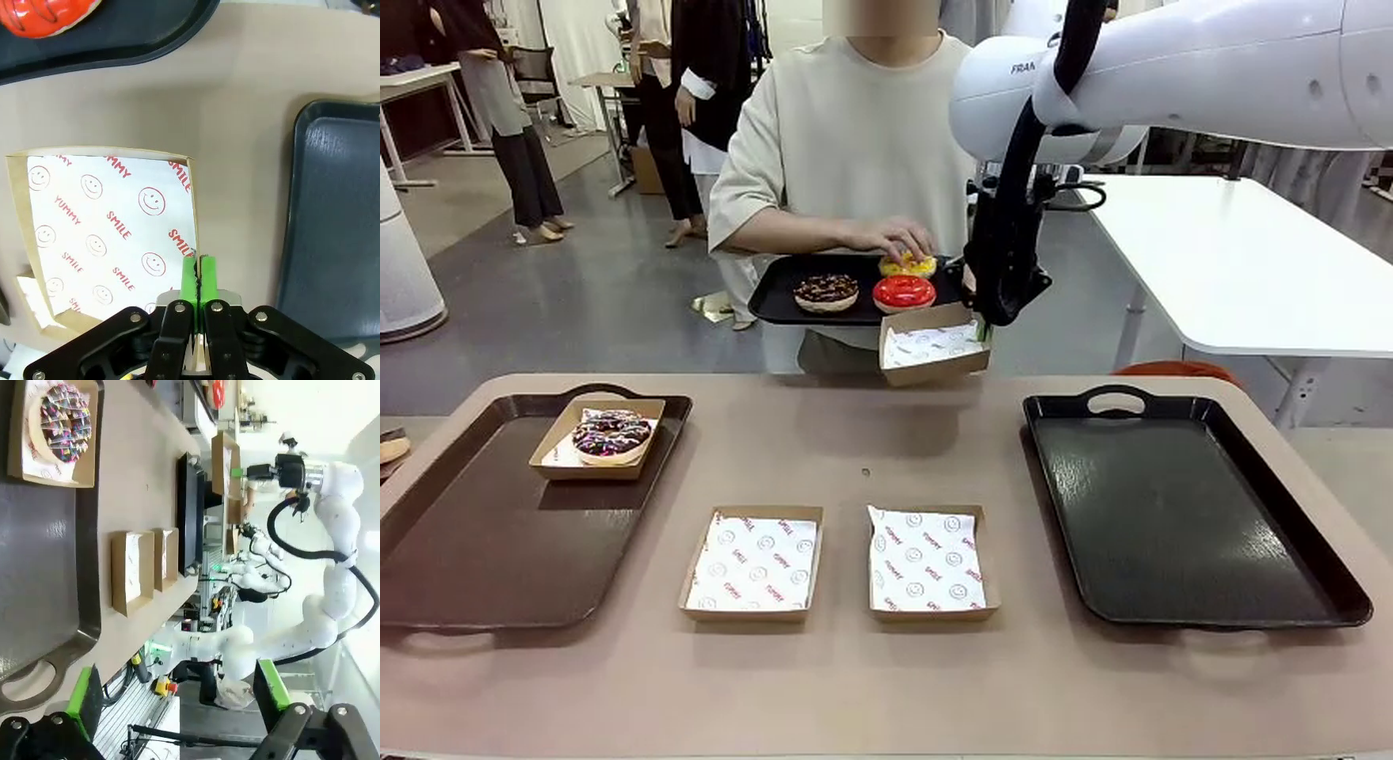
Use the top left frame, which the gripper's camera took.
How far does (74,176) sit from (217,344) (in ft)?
0.397

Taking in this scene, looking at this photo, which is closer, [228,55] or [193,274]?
[193,274]

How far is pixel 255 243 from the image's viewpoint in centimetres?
32.6

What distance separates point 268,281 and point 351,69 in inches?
10.53

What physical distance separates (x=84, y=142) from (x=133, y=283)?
0.669 feet

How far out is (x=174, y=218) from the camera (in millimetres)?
150

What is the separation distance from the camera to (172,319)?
0.307 feet

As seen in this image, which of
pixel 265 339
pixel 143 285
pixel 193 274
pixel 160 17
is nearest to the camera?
pixel 265 339

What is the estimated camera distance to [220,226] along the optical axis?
1.068ft

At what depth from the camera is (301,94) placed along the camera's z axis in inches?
10.13

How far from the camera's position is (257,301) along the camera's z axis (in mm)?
359

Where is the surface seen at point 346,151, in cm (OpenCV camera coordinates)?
(16.9, -4.2, 27.8)

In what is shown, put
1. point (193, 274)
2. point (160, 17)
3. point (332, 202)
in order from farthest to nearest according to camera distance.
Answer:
point (332, 202)
point (160, 17)
point (193, 274)

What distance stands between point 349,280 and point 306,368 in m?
0.321

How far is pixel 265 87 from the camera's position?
0.262 m

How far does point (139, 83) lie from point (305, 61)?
0.169 meters

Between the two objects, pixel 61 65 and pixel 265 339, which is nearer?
pixel 265 339

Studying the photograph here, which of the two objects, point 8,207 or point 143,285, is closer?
point 143,285

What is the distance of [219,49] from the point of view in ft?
0.843

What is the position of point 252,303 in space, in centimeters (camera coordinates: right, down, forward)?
(8.3, 15.2, 36.1)

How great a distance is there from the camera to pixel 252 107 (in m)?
0.272

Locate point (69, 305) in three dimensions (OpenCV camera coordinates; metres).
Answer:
(-0.091, 0.086, 0.192)

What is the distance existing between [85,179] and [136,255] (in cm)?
5.3
